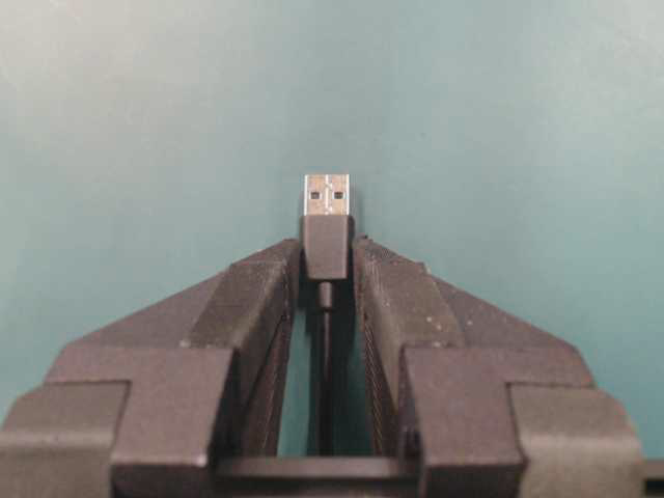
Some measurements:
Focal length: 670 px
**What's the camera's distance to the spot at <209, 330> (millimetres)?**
roughly 95 mm

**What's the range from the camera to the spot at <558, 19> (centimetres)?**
roughly 16.5 cm

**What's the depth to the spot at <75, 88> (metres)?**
roughly 0.183 m

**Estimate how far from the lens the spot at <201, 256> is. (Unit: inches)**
roughly 6.6 in

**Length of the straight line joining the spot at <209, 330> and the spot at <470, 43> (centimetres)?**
roughly 10.8 cm

